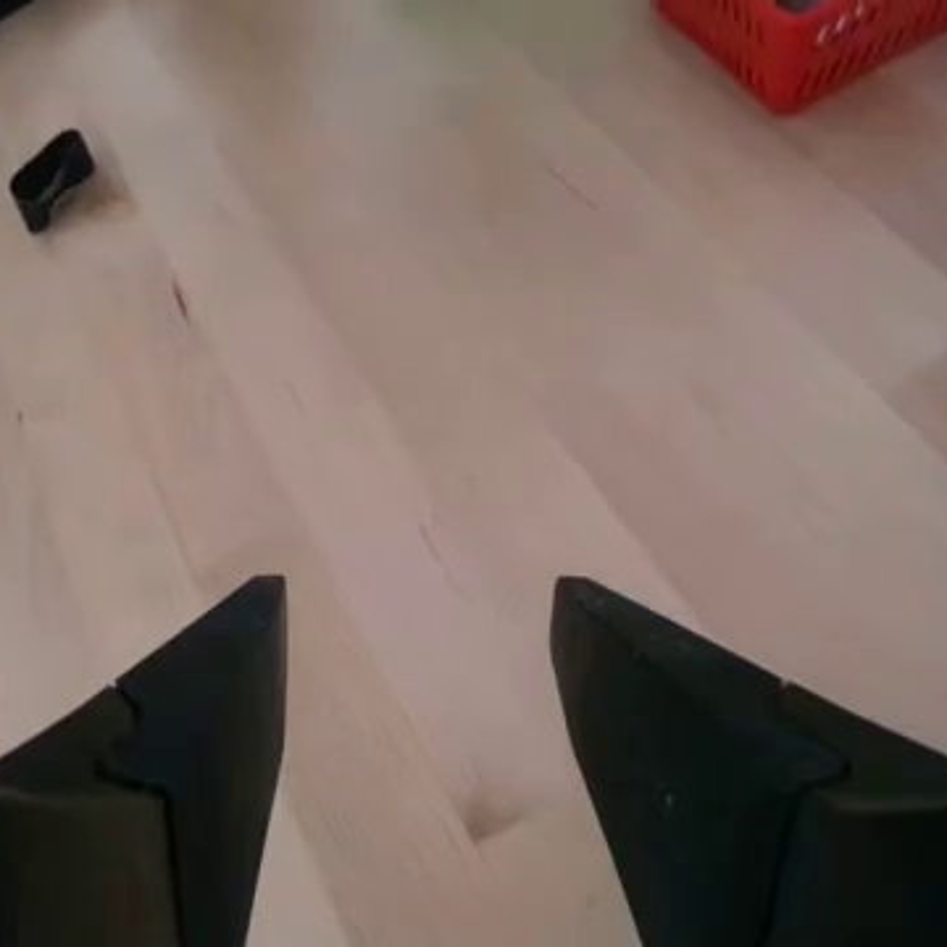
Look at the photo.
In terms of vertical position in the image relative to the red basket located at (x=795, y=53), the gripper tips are further down.
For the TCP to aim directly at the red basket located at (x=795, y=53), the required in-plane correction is 14.9 centimeters to the right and 8.9 centimeters up.
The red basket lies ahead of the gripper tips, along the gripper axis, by 24.2 centimeters.
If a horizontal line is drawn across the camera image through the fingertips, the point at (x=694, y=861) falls below it.
